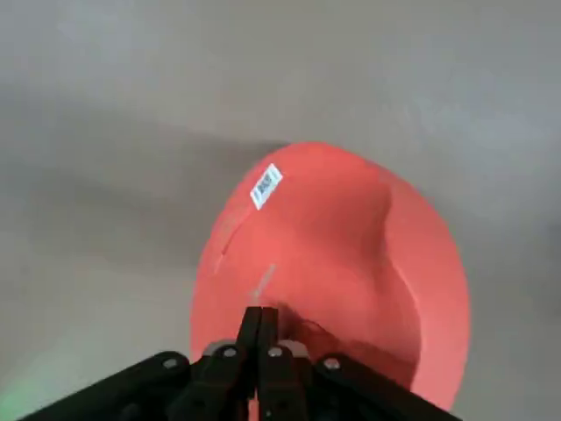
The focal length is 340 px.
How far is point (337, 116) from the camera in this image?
0.395 m

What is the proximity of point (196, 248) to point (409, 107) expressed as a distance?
31.0cm

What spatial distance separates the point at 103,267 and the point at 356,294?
15.25 inches

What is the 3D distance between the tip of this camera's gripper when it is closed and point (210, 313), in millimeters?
39

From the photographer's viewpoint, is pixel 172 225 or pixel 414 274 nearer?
pixel 414 274

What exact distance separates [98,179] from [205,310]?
297 millimetres

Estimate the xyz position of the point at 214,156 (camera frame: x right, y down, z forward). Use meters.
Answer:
(-0.080, -0.070, 0.402)

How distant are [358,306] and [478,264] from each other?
0.382 meters

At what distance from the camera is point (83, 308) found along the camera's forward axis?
45.0cm

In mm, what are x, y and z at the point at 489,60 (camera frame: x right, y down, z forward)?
(237, -177, 384)

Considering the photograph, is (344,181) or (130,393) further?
(344,181)

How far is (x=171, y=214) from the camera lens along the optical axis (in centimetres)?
42.0

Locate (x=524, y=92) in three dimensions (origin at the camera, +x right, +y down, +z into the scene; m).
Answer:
(0.285, -0.144, 0.396)

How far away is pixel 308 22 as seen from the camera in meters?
0.366

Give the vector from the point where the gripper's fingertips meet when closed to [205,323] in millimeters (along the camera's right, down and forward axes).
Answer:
(-33, 7, 26)

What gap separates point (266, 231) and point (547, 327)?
1.713 ft

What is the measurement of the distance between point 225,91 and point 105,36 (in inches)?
5.44

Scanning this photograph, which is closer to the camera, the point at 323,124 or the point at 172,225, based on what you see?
the point at 323,124

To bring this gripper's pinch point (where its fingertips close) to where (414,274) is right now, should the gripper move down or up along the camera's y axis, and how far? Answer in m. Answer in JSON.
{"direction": "up", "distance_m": 0.025}

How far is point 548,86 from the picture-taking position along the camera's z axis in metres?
0.395

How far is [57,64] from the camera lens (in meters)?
0.367

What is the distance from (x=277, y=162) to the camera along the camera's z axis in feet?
0.672

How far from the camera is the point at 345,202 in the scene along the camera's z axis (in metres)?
0.164

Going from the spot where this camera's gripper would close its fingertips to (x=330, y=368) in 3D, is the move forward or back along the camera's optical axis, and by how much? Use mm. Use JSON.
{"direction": "back", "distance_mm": 53}

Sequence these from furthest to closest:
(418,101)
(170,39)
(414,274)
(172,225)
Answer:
(172,225) → (418,101) → (170,39) → (414,274)

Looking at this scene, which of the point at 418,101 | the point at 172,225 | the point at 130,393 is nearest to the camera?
the point at 130,393

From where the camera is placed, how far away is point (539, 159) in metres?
0.419
